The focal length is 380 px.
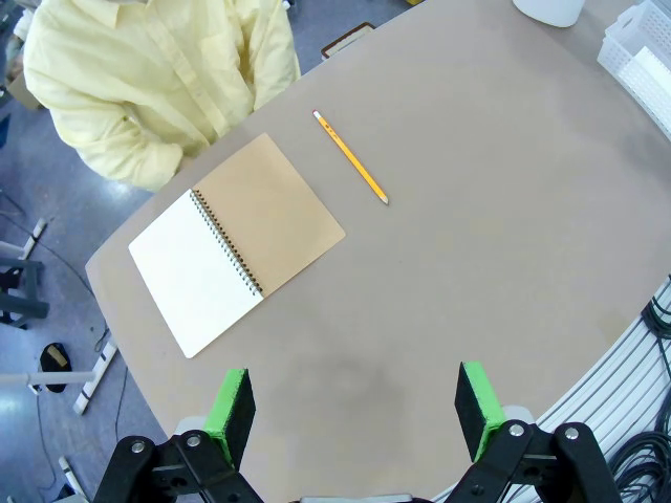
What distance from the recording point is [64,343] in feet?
5.07

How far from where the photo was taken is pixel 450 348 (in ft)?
1.46

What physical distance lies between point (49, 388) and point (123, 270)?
5.168 ft

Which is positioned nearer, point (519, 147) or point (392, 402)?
point (392, 402)

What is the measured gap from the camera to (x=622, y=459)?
45.6cm

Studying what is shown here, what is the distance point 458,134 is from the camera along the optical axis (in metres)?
0.49

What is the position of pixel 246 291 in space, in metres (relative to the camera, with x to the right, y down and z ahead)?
(-0.117, 0.048, 0.500)

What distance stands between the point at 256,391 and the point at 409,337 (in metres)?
0.21

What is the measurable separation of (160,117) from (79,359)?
5.075 ft

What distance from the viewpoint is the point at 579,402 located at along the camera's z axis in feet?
1.66

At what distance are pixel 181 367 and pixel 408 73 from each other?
0.55 meters

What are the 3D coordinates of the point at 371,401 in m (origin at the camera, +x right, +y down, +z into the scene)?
(0.047, 0.181, 0.448)

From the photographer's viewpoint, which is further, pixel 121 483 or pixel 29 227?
pixel 29 227

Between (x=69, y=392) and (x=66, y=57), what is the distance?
177.8 cm

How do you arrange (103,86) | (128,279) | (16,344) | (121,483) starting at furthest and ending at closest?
1. (16,344)
2. (128,279)
3. (103,86)
4. (121,483)

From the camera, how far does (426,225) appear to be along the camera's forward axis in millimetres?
477

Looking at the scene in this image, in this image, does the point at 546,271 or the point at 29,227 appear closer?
the point at 546,271

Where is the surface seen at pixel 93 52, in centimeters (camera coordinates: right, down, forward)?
(-32.4, -27.4, 38.6)

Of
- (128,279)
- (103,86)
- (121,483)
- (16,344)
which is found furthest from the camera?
(16,344)

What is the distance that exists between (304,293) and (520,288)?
0.28m

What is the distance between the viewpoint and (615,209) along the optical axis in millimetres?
430

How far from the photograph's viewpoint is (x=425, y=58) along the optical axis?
0.52 m

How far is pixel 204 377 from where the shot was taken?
49.2 centimetres
